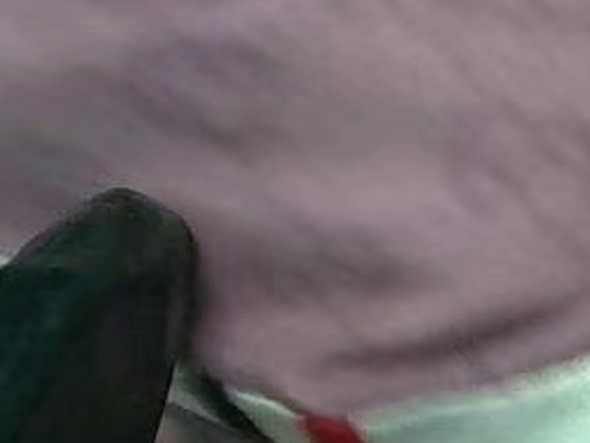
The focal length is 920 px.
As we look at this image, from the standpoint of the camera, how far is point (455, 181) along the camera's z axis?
9.9cm

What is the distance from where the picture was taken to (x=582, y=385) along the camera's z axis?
0.095 metres

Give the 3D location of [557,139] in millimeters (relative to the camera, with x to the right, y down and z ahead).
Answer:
(29, -9, 98)

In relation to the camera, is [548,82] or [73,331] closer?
[73,331]

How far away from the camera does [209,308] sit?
10.7 cm

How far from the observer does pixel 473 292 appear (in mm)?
96

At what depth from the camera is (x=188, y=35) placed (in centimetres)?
10.6

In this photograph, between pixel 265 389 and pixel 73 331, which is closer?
pixel 73 331

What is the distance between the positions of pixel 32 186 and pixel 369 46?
0.146 feet

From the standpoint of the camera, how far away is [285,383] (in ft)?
0.336

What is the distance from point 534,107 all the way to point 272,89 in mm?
29

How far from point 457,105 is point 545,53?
0.012 m

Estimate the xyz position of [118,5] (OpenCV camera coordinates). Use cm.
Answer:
(-2.0, -2.5, 11.0)

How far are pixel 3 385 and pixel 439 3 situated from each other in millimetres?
64

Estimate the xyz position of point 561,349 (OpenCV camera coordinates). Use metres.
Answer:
(0.029, 0.014, 0.096)

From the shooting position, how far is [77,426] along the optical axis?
7.4 centimetres

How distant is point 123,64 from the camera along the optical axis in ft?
0.357

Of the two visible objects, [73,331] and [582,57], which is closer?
[73,331]

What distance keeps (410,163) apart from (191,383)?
37 millimetres

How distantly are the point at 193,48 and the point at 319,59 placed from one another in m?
0.015

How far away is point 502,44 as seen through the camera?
10.2 cm
